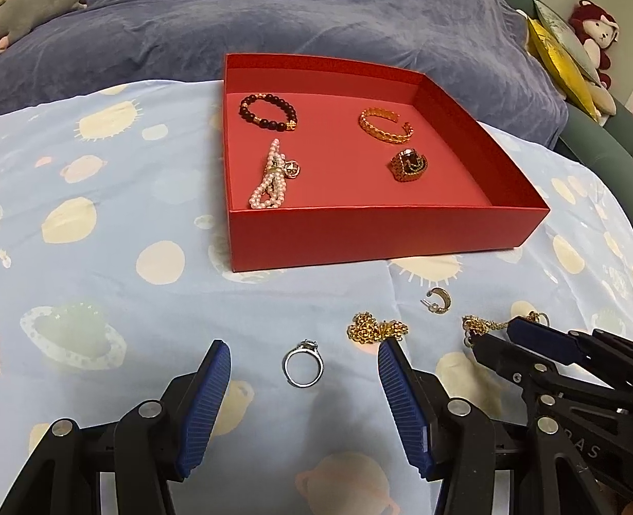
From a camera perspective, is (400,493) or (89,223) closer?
(400,493)

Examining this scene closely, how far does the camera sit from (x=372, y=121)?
1.051ft

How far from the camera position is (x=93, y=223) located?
177mm

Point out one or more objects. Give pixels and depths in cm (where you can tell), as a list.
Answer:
- silver ring (303, 368)
- spotted cloth (73, 230): 17.0 cm

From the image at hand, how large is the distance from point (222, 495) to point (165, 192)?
192 millimetres

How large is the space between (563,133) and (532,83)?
8.94 inches

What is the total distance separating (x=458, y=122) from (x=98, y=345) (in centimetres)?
36.8

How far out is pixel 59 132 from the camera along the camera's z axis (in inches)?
9.03

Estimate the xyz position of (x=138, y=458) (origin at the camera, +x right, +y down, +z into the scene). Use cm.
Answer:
(-4.0, 4.5, 5.4)

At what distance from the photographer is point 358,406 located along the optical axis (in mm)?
146

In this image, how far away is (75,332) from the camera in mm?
133

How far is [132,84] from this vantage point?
0.291 metres

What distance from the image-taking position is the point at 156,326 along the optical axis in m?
0.149

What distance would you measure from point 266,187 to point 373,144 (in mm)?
133

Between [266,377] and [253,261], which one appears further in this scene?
[253,261]

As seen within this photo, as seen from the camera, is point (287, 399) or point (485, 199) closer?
point (287, 399)

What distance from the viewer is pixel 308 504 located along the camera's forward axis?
111 mm

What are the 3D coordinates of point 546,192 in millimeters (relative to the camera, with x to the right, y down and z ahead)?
(308, -89, 341)
